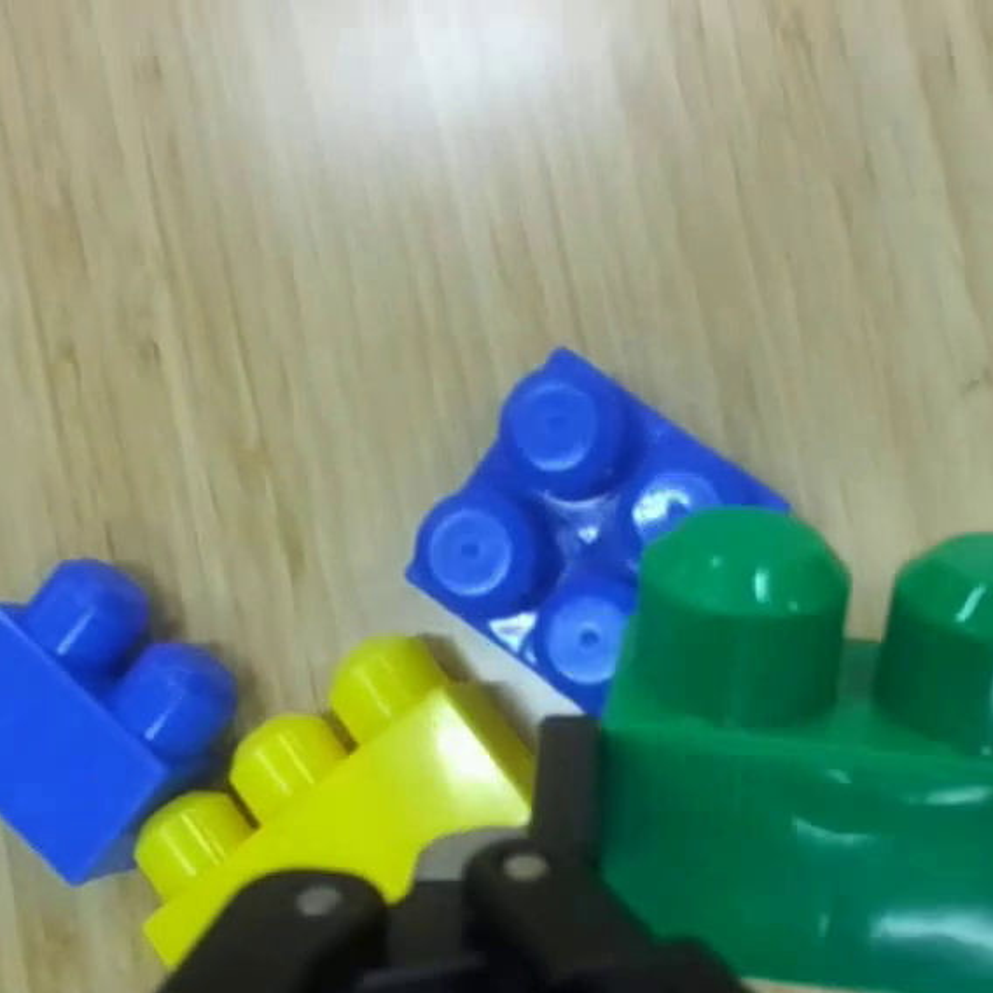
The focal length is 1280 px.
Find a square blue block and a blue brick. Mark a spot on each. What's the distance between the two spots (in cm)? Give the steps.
Square blue block: pixel (74, 728), depth ≈ 30.7 cm
Blue brick: pixel (595, 474), depth ≈ 26.4 cm
Gap in the image plane ≈ 13.7 cm
Depth gap = 30.7 - 26.4 = 4.3 cm
Straight-line distance = √(gap in the image plane² + depth gap²) = √(13.7² + 4.3²) = 14.4 cm
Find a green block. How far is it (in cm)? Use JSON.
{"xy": [859, 789], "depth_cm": 15.0}
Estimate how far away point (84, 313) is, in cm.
34.0
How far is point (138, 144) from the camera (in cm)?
33.8
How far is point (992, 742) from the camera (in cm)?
14.8
